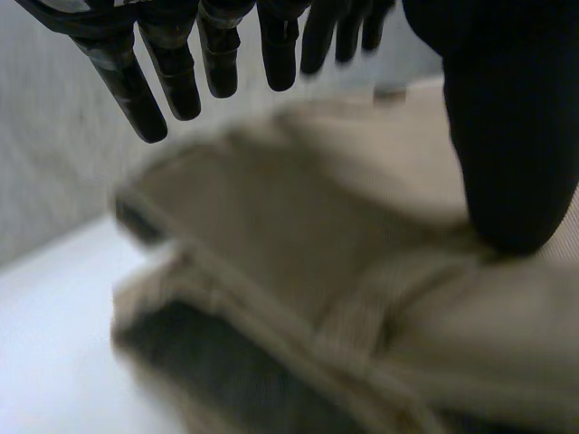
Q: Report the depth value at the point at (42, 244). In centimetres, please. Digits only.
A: 51.0
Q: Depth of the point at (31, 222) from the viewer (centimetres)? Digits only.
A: 49.8
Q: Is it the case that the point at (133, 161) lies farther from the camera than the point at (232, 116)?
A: No
